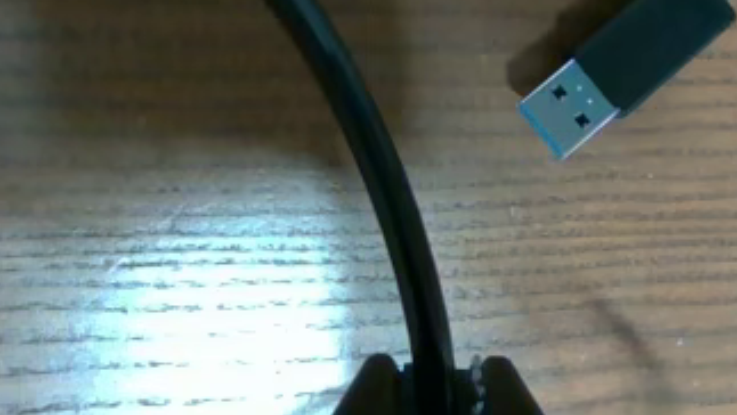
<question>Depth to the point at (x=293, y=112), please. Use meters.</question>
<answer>Around 0.121 m</answer>
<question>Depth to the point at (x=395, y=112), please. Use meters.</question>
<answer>Around 0.124 m</answer>
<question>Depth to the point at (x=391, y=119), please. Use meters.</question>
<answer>Around 0.124 m</answer>
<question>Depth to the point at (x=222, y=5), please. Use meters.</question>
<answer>Around 0.113 m</answer>
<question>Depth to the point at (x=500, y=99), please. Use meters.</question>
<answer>Around 0.127 m</answer>
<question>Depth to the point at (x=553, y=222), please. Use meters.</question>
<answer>Around 0.137 m</answer>
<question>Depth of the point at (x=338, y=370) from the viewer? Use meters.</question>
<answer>Around 0.139 m</answer>
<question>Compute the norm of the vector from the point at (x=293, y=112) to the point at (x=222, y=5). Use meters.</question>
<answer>Around 0.020 m</answer>
